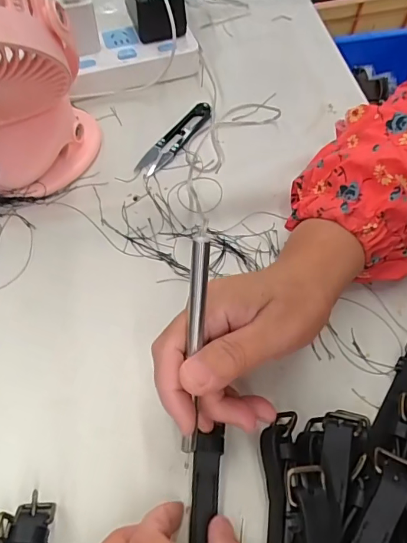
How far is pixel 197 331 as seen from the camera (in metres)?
0.230

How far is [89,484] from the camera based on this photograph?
27.4 cm

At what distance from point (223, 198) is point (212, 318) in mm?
156

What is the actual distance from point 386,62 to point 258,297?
1041mm

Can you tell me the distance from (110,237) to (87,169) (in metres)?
0.076

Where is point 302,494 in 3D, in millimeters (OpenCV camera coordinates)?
(51, 115, 232)

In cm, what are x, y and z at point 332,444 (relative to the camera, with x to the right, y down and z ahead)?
(7.2, 9.7, 25.4)

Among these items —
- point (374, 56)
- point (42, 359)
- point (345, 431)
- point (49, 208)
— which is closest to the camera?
point (345, 431)

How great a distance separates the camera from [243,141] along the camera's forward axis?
0.413 m

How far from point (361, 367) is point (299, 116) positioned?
24.9 centimetres

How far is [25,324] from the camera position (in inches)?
12.68

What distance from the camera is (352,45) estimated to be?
1.008m

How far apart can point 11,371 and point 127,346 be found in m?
0.081

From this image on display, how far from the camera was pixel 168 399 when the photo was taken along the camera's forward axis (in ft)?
0.750

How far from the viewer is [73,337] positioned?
32.1cm

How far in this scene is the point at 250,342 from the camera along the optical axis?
23.1 cm

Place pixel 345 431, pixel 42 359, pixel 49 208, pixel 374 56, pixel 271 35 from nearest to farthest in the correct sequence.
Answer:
pixel 345 431 < pixel 42 359 < pixel 49 208 < pixel 271 35 < pixel 374 56

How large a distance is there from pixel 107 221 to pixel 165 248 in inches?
2.06

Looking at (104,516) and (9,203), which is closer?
(104,516)

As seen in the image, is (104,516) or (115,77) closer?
(104,516)

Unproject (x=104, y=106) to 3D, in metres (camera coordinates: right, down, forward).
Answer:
(-0.097, -0.161, 0.430)

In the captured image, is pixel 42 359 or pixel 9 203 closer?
pixel 42 359

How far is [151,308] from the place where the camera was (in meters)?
0.335
